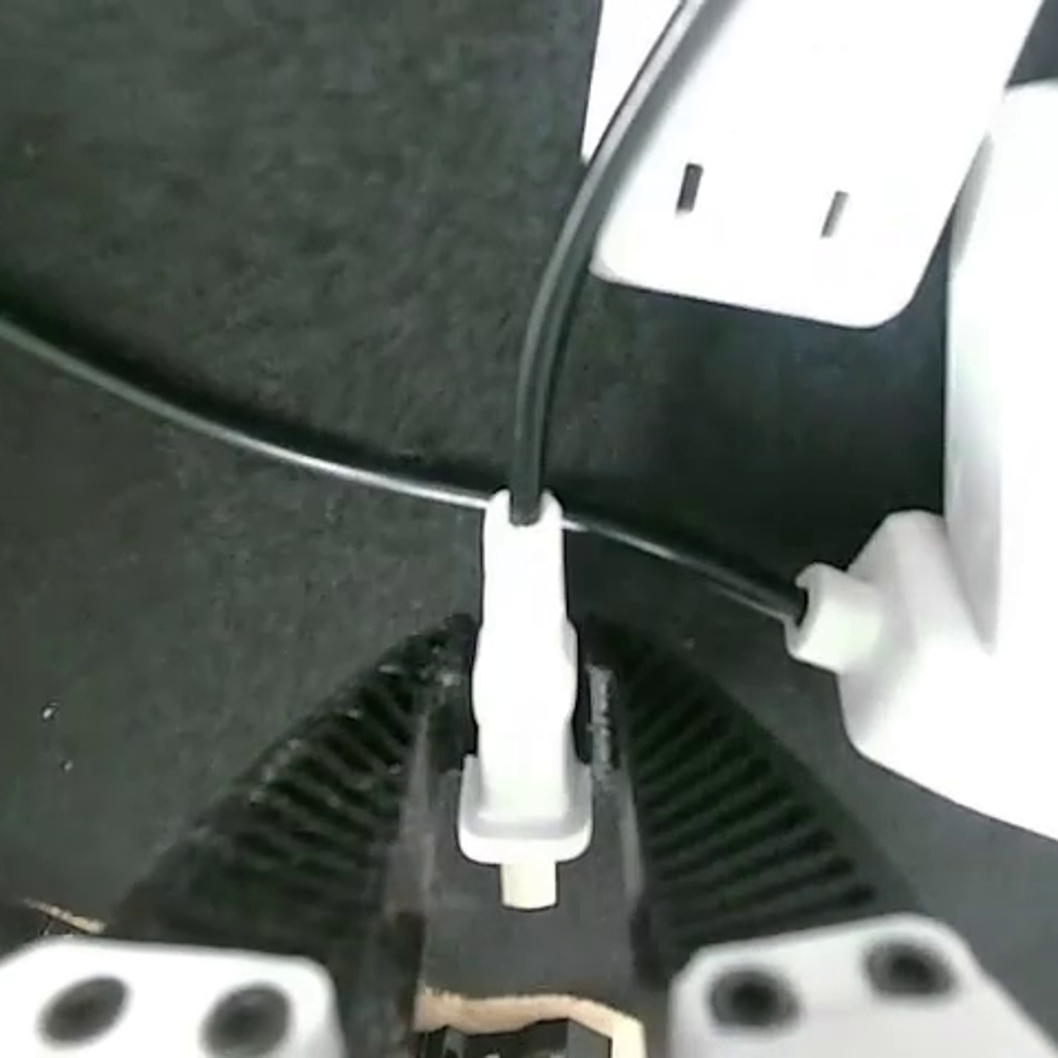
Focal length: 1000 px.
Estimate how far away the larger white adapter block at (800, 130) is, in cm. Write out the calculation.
Actual span ~ 2.5 cm
Endpoints: (687, 81), (954, 197)
Apparent span = sqrt((954 - 687)**2 + (197 - 81)**2) = 291 px
Distance = focal length * actual span / apparent span = 1000 * 2.5 / 291 = 8.6 cm
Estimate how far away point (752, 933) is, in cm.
8.2
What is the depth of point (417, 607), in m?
0.136
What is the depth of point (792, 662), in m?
0.136
